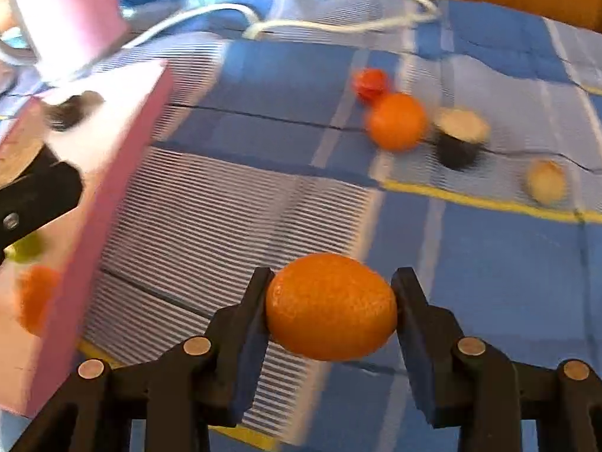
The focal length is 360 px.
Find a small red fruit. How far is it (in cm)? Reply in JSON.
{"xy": [371, 84], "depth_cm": 26.0}
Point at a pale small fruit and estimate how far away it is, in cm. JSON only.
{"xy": [546, 181], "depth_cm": 18.9}
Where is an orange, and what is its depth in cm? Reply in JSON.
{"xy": [332, 313], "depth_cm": 9.1}
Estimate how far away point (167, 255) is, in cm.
18.9
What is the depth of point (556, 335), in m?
0.139
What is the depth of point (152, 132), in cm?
26.3
